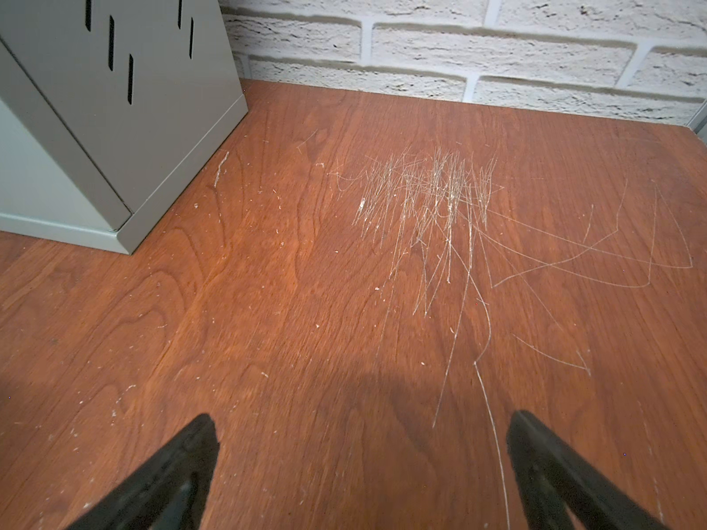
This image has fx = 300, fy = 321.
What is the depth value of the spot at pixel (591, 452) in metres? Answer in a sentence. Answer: In camera coordinates, the spot at pixel (591, 452) has a depth of 0.151 metres.
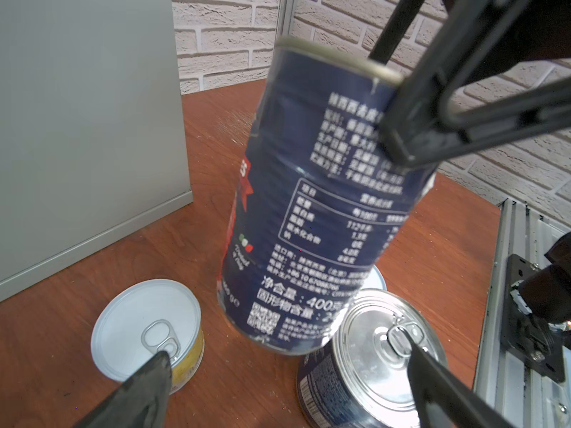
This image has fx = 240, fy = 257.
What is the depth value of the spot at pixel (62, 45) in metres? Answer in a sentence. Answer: In camera coordinates, the spot at pixel (62, 45) has a depth of 0.177 metres.
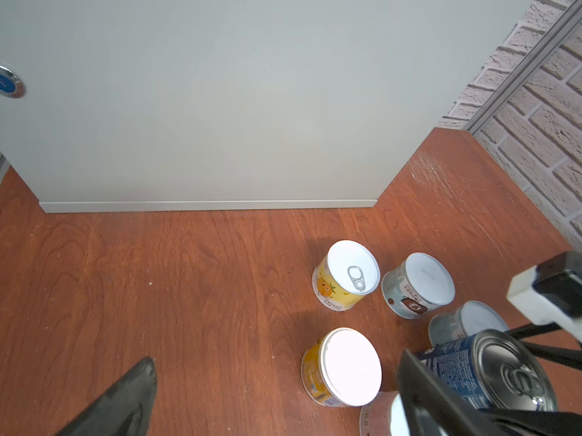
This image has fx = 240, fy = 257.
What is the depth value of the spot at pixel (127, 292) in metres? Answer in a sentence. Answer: In camera coordinates, the spot at pixel (127, 292) has a depth of 0.294 metres.
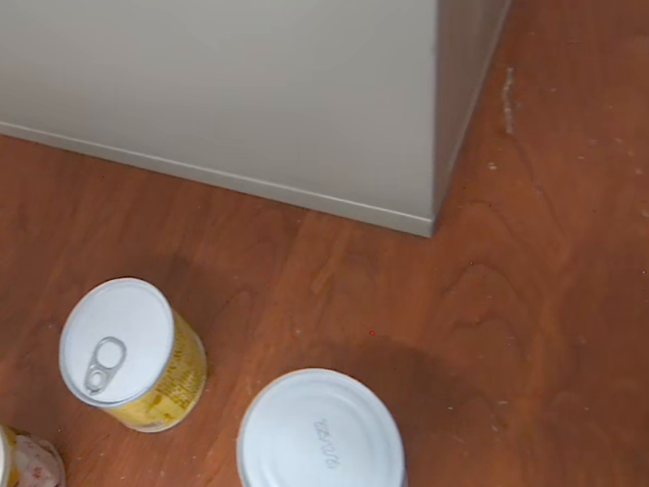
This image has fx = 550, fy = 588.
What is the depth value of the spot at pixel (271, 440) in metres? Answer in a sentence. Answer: In camera coordinates, the spot at pixel (271, 440) has a depth of 0.270 metres.
